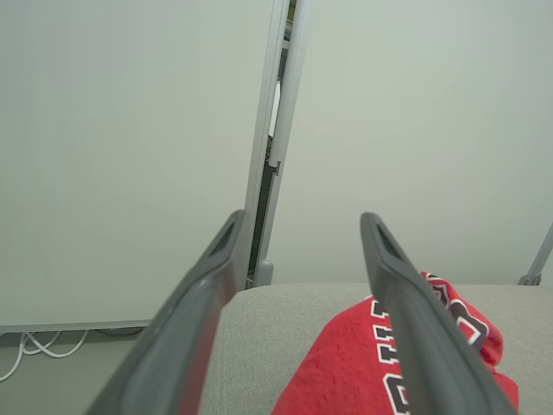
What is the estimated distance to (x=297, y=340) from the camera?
34.2cm

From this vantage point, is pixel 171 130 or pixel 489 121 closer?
pixel 171 130

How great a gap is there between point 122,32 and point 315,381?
597mm

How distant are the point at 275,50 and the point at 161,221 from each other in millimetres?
429

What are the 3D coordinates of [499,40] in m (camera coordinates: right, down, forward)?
(0.553, -0.418, 0.625)

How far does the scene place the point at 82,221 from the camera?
60.0cm

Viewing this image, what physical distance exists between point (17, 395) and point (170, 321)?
0.789 m

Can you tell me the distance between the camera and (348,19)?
0.556m

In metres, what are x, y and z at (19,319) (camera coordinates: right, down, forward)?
(-0.555, 0.242, 0.643)

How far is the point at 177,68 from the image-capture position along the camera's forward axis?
0.539 metres

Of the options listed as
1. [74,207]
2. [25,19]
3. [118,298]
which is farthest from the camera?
[118,298]

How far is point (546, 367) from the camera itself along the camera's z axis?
0.315 metres

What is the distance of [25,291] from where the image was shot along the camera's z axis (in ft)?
2.049

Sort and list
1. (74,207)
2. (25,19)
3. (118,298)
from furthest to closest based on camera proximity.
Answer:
1. (118,298)
2. (74,207)
3. (25,19)

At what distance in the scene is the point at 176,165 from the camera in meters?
0.603

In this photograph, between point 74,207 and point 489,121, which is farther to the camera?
point 489,121

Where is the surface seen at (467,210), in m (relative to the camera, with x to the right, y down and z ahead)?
(0.595, 0.008, 0.817)

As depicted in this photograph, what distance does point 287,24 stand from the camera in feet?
1.833

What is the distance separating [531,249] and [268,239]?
40.38 inches

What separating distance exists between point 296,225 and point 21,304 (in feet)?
2.031

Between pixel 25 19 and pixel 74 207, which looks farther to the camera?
pixel 74 207

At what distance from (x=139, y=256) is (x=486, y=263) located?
1.095m

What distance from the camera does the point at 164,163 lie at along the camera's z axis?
23.50 inches
